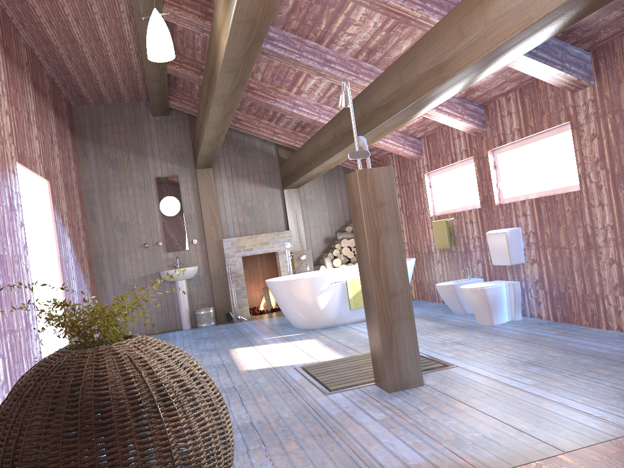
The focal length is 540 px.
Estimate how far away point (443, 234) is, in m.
6.79
